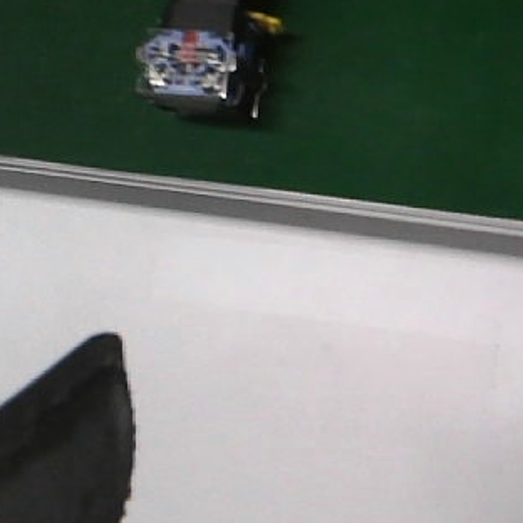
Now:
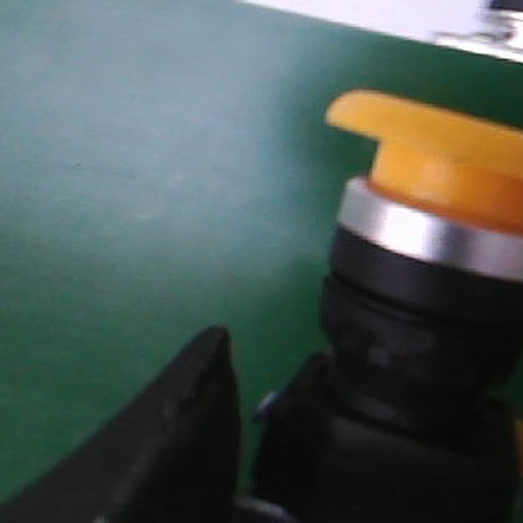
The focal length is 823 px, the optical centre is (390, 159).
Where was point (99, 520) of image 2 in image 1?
on the gripper
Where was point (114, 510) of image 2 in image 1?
on the gripper
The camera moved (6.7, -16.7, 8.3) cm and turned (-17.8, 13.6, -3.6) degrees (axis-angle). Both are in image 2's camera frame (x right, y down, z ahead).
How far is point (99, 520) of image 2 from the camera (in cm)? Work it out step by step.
Same point in image 1: it moves with the camera, so can't triangulate
Depth by eye ≈ 7.0 cm
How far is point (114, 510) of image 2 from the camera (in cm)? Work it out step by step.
Same point in image 1: it moves with the camera, so can't triangulate
Depth by eye ≈ 7.2 cm
